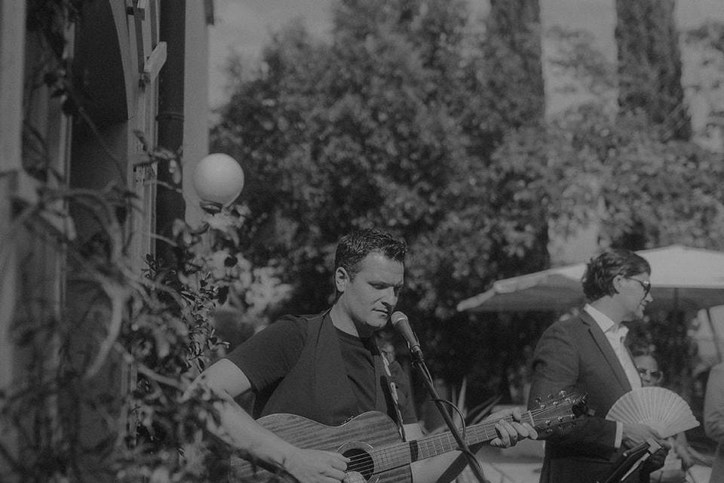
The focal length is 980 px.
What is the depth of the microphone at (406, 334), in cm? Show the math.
Opposite edges: (393, 312), (422, 357)
Actual span parallel to the image plane: about 19.8 cm
Span in pixels = sqrt((422 - 393)^2 + (357 - 312)^2) = 54 px
Distance = focal length * actual span / span in pixels = 980 * 19.8 / 54 = 359.3 cm
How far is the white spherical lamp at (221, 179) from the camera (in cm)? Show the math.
Opposite edges: (222, 153), (222, 207)
Actual span parallel to the image plane: about 28.3 cm
Span in pixels = 207 - 153 = 54 px
Distance = focal length * actual span / span in pixels = 980 * 28.3 / 54 = 513.6 cm
